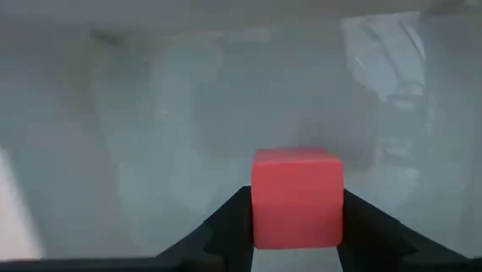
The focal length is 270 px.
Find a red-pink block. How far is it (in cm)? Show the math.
Position in the image: (298, 174)
Opposite edges: (252, 198), (342, 198)
Span in the image = 342 - 252 = 90 px
Physical span: about 2.9 cm
Depth = focal length * physical span / span in the image = 270 * 2.9 / 90 = 8.7 cm
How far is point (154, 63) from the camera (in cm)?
13.0
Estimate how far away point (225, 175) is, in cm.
14.1
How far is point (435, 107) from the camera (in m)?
0.119
